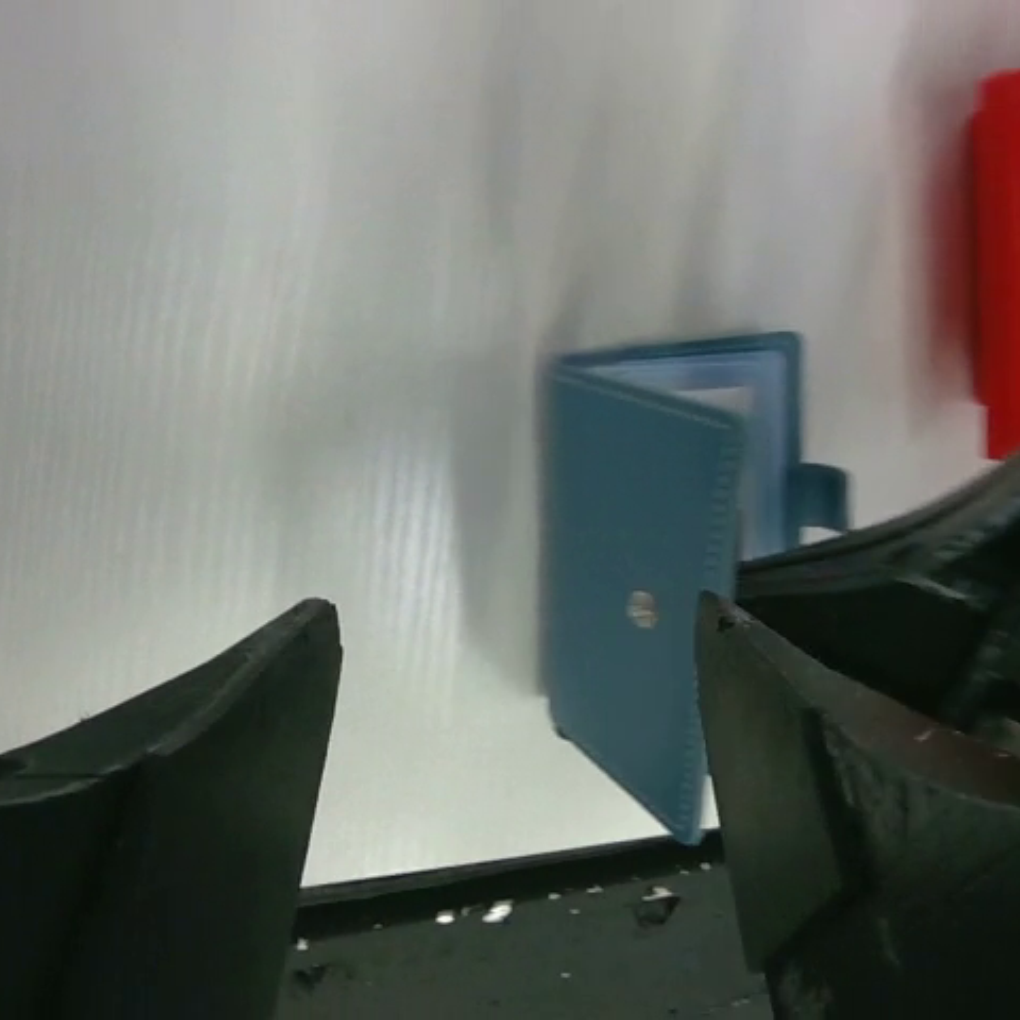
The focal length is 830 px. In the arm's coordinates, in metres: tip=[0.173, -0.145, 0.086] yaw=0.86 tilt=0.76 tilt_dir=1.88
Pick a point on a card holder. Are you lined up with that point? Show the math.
Card holder: pixel (678, 479)
Spot straight below the gripper: (383, 522)
Error right in the image ≈ 0.048 m
Error up in the image ≈ 0.018 m
Image right, in the arm's axes = (cos(yaw), sin(yaw)) = (cos(0.86), sin(0.86)) = (0.652, 0.758)
Image up, in the arm's axes = (-sin(yaw), cos(yaw)) = (-0.758, 0.652)
Move = error right × image right + error up × image up = 0.048 × (0.652, 0.758) + 0.018 × (-0.758, 0.652) = (0.018, 0.048) m
Goal = tip + move = (0.173, -0.145) + (0.018, 0.048) = (0.191, -0.097) m
Length of the move = √(0.018² + 0.048²) = 0.051 m
Lined up (within 0.02 m)? 0.051 ≥ 0.02, so no
